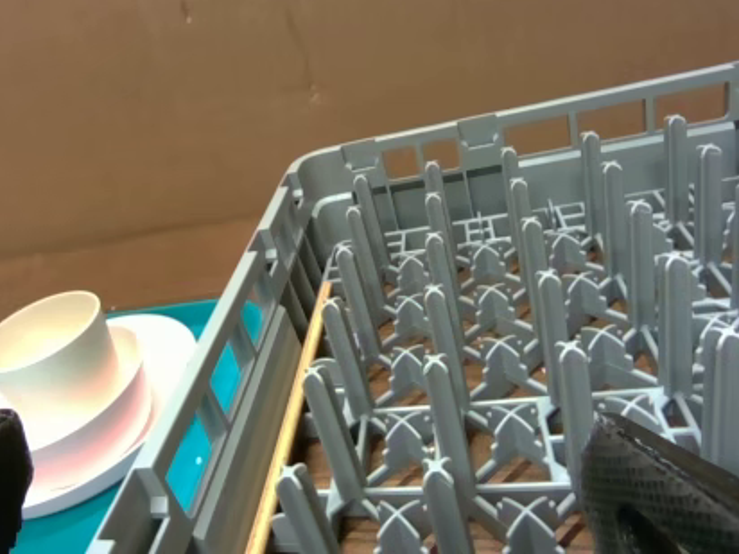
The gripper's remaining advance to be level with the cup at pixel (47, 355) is 198 mm.
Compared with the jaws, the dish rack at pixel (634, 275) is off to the right.
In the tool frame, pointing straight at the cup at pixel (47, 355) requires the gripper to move down.
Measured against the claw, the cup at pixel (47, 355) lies left.
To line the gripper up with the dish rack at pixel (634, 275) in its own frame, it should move 183 mm right and 86 mm down.
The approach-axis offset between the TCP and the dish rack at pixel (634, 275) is 212 mm.
